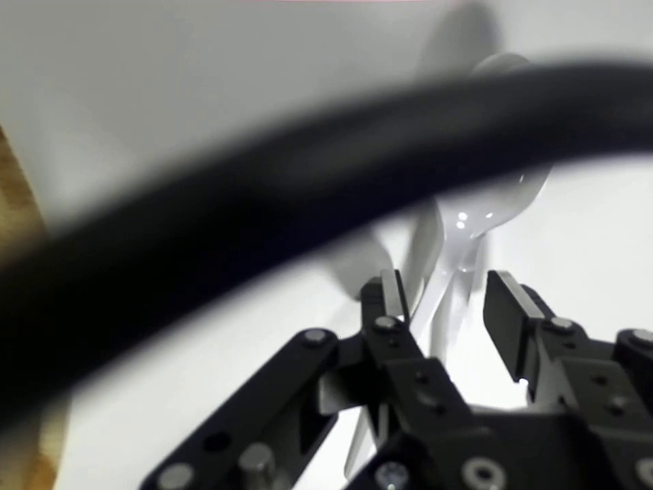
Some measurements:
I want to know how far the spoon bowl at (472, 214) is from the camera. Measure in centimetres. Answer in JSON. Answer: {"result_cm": 16.4}
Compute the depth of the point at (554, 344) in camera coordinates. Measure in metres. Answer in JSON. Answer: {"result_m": 0.111}
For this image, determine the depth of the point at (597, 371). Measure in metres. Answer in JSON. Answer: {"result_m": 0.093}
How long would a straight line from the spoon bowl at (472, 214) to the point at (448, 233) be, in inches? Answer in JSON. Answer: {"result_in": 0.4}
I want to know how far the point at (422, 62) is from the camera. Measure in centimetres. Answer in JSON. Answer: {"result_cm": 14.8}
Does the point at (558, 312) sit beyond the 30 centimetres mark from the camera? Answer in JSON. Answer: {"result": false}
